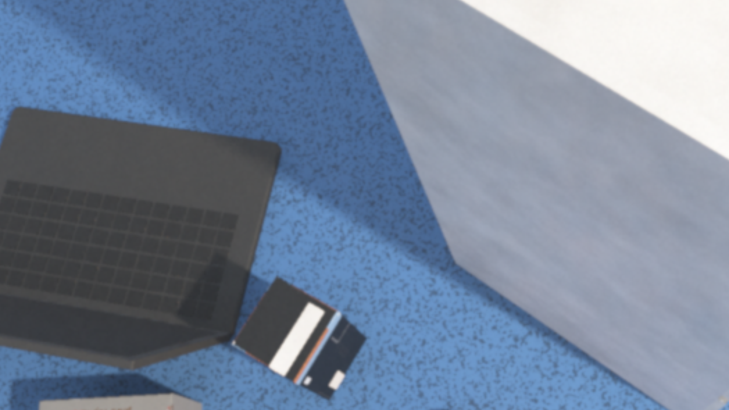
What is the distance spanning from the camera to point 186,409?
2.935 ft

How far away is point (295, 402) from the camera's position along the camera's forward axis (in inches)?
35.99

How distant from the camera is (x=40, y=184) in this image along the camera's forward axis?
1038 mm

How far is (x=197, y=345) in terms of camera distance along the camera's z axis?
0.867 m

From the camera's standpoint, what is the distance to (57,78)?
1092 mm

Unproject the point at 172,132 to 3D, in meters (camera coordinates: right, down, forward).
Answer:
(-0.203, -0.077, 1.026)

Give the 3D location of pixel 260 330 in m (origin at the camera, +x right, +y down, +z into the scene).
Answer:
(-0.089, 0.108, 0.816)

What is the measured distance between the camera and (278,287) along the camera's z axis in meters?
0.825

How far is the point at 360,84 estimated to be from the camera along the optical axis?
3.325 ft

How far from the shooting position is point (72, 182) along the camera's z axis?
1030mm

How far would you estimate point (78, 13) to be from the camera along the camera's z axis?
111.6cm
